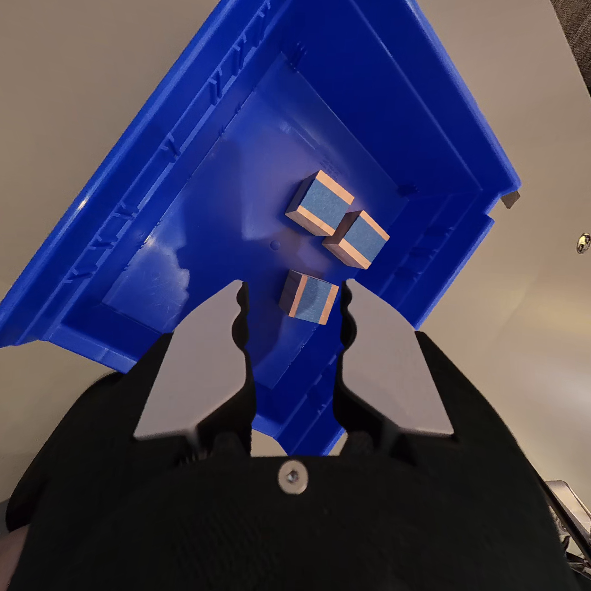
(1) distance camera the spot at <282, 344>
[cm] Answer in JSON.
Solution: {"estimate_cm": 27.8}
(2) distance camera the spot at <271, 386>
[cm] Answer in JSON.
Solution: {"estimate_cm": 28.6}
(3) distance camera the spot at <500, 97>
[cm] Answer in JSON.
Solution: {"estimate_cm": 29.4}
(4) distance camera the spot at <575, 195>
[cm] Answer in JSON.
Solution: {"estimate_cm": 36.6}
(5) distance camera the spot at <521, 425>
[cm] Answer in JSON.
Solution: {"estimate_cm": 50.1}
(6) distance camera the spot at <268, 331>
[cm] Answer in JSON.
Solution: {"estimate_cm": 27.0}
